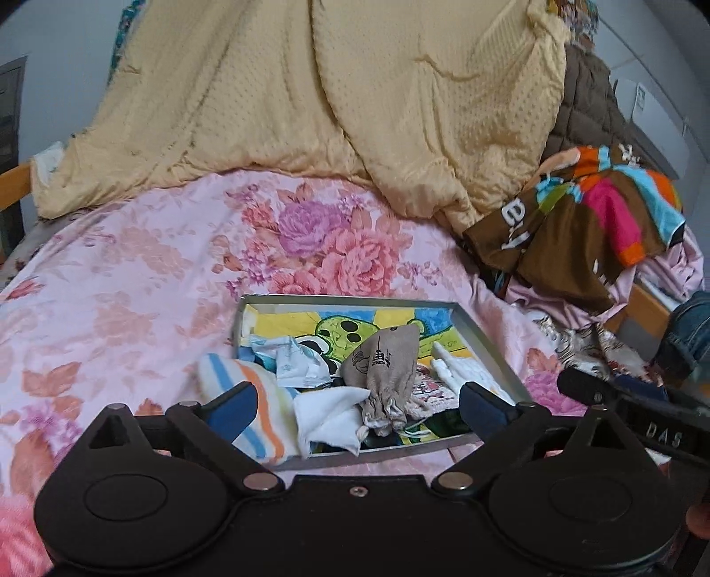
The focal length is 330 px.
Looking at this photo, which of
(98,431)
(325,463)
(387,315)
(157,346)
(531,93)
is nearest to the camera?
(98,431)

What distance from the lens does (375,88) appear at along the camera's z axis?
2.333ft

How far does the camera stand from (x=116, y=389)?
0.784ft

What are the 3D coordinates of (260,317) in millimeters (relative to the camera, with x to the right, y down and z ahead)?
(-139, 16, 454)

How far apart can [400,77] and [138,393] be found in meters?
0.91

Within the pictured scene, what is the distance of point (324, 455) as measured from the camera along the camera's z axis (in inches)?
10.68

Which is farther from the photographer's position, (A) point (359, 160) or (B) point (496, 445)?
(A) point (359, 160)

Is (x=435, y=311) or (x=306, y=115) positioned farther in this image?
(x=306, y=115)

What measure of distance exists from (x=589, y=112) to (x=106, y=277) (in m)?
1.01

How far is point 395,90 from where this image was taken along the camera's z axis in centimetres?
73.7

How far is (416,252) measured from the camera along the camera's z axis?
0.63 meters

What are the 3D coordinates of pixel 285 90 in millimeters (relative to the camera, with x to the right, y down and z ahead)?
(-170, -492, 630)

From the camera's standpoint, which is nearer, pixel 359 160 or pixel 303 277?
pixel 303 277

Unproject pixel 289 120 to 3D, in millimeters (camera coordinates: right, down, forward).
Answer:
(-148, -392, 614)

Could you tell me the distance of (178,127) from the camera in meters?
0.57

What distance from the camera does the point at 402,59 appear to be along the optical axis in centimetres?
73.1

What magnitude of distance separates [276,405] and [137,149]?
25.57 inches

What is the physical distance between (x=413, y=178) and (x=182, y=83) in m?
0.62

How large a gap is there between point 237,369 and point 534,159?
726mm

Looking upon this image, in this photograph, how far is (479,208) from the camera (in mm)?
664

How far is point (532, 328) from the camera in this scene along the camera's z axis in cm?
49.9

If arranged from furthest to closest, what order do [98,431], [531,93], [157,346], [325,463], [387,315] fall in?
1. [531,93]
2. [387,315]
3. [157,346]
4. [325,463]
5. [98,431]

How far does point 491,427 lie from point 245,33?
0.88m
